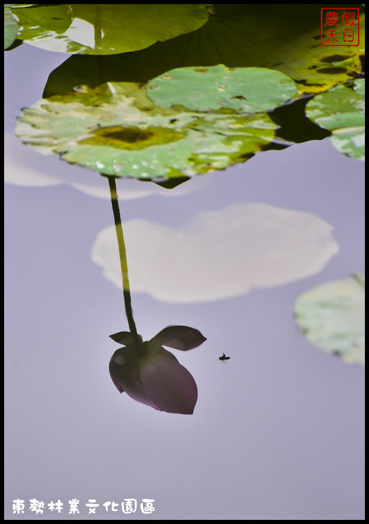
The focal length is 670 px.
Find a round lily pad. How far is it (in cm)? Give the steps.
Pixel: (139, 133)
Edges: (18, 123), (267, 144)
Span in pixels = sqrt((267 - 18)^2 + (144 - 123)^2) = 250 px
Physical span ≈ 28.0 cm
Distance from the camera = focal length * physical span / span in pixels = 670 * 28.0 / 250 = 75.0 cm
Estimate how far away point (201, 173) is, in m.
0.72
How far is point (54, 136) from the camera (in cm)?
76.0
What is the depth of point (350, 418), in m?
0.56
